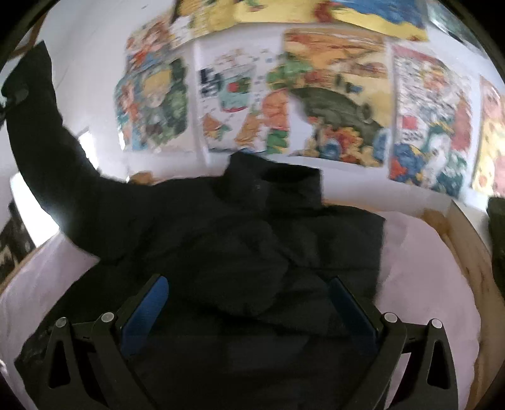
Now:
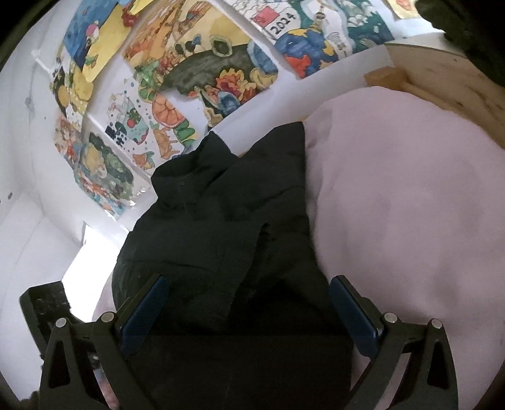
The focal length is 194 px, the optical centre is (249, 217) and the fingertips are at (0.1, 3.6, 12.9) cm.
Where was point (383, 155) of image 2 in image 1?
[432, 280]
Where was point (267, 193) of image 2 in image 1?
[355, 262]
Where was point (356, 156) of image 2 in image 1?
[417, 271]
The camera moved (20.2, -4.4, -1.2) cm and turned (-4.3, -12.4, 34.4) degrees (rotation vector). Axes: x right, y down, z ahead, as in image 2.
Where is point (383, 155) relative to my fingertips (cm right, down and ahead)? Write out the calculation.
In image 1: (432, 280)
Lens distortion: too large to triangulate
Depth by eye ≈ 14.1 cm
Right of the camera ≈ 12.4 cm
Down from the camera ≈ -5.8 cm
Offset = (right, down, depth) - fingertips = (12.4, -5.8, 14.1) - (0.1, 3.6, 12.9) = (12.3, -9.4, 1.2) cm
Is that point where the fingertips would close? no
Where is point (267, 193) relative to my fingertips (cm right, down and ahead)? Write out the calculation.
In image 1: (355, 262)
Lens distortion: too large to triangulate
Depth by eye ≈ 22.4 cm
Right of the camera = (x - centre x) × depth / focal length = (267 - 249) × 22.4 / 194 = 2.1 cm
Down from the camera = (y - centre y) × depth / focal length = (193 - 217) × 22.4 / 194 = -2.8 cm
Offset = (right, down, depth) - fingertips = (2.1, -2.8, 22.4) - (0.1, 3.6, 12.9) = (2.0, -6.4, 9.5) cm
Is that point where the fingertips would close? no
